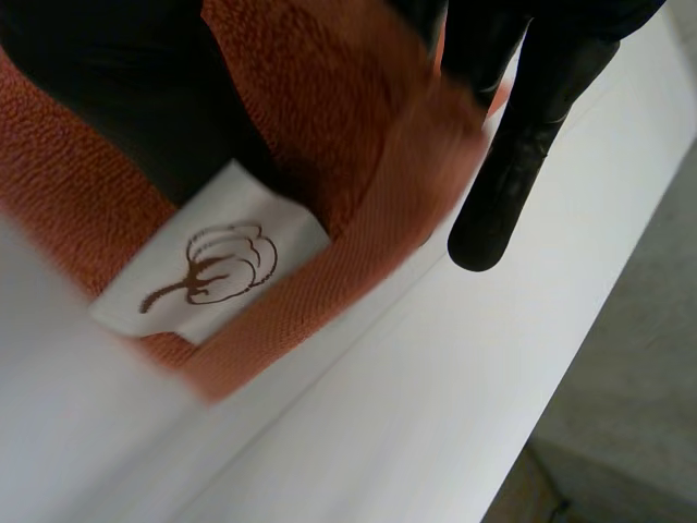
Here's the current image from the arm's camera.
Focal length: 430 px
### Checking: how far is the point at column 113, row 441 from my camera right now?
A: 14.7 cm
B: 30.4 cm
A: 14.7 cm

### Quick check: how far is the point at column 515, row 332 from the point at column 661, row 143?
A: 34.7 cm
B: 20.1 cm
A: 34.7 cm

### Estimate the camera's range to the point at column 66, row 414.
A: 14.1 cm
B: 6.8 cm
A: 14.1 cm

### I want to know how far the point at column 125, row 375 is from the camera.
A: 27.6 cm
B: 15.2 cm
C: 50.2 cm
B: 15.2 cm

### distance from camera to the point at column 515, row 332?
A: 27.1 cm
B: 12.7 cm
A: 27.1 cm

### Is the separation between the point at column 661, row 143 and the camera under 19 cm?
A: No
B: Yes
A: No

